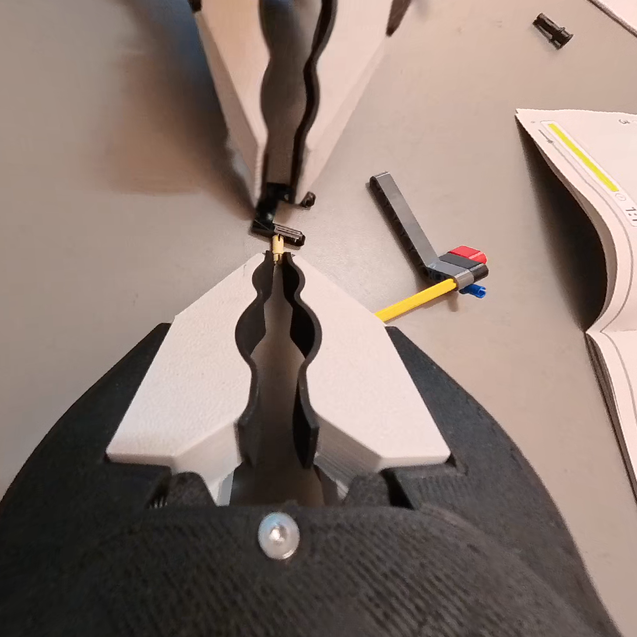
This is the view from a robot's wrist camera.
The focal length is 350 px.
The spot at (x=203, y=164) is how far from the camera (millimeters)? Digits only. 153
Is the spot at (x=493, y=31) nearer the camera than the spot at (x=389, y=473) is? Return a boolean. False
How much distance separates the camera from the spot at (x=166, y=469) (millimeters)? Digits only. 61
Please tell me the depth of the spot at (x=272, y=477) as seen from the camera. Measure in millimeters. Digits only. 136
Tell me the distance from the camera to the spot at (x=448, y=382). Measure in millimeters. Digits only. 84
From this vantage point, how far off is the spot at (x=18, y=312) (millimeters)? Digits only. 123
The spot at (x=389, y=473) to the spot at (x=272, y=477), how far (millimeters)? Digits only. 83
